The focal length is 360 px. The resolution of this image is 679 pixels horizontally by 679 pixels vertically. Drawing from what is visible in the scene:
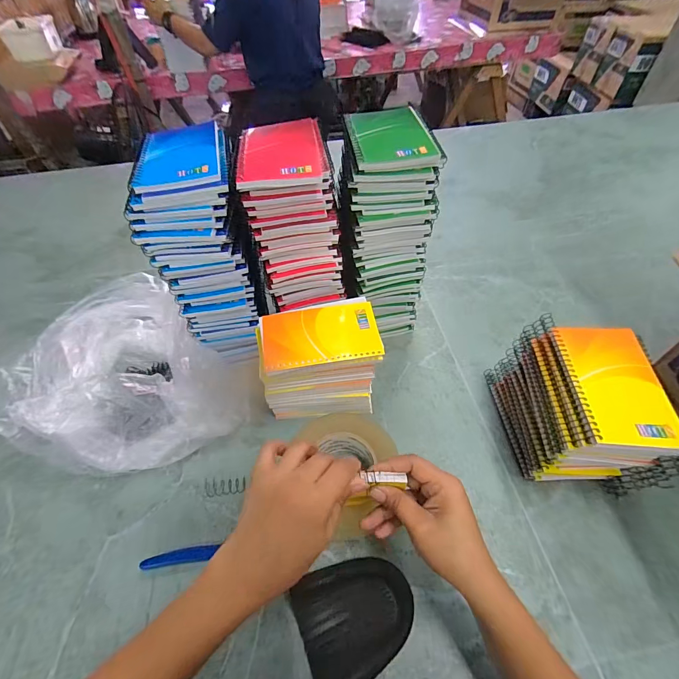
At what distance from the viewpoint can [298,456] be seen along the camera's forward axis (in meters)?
0.298

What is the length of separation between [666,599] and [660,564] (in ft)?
0.104

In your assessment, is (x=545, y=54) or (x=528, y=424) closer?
(x=528, y=424)

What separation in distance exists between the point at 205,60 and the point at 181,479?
1.841 m

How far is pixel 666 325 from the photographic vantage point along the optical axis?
21.69 inches

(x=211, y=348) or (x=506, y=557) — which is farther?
(x=211, y=348)

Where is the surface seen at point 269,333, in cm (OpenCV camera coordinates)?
(-8.0, -0.6, 40.7)

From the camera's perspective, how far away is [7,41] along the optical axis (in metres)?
1.464

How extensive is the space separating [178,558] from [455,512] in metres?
0.310

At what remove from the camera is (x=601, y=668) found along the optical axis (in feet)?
1.068

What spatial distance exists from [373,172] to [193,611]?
399mm

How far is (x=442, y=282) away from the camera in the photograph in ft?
2.119

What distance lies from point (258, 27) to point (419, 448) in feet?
5.103

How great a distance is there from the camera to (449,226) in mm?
749

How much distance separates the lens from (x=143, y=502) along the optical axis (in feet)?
1.425

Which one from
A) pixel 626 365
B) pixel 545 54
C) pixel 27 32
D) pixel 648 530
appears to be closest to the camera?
pixel 626 365

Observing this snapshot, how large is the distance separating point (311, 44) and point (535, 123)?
88.1cm

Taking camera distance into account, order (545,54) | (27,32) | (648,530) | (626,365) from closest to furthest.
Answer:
1. (626,365)
2. (648,530)
3. (27,32)
4. (545,54)

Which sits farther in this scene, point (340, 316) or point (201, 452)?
point (201, 452)

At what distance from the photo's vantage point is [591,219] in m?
0.740

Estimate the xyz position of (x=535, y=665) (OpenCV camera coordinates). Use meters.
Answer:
(0.144, 0.240, 0.263)

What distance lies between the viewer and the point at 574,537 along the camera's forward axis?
1.268ft

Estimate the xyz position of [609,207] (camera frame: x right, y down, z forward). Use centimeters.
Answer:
(57.6, -28.1, 76.0)
